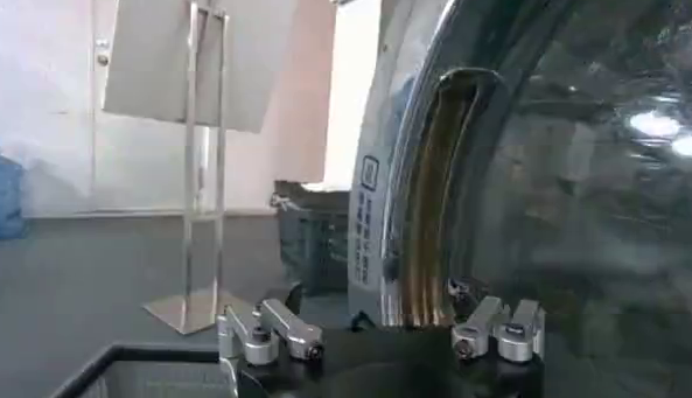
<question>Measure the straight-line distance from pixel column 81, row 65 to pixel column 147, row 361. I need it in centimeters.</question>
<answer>~264 cm.</answer>
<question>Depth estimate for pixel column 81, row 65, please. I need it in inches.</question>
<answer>~101 in.</answer>
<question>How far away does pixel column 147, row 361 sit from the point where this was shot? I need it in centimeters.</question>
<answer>~67 cm.</answer>
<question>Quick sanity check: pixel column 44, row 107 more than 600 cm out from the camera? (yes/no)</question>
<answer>No.</answer>
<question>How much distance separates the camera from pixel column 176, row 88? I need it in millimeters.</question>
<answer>~1281 mm.</answer>
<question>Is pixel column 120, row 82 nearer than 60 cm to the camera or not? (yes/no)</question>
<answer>No.</answer>
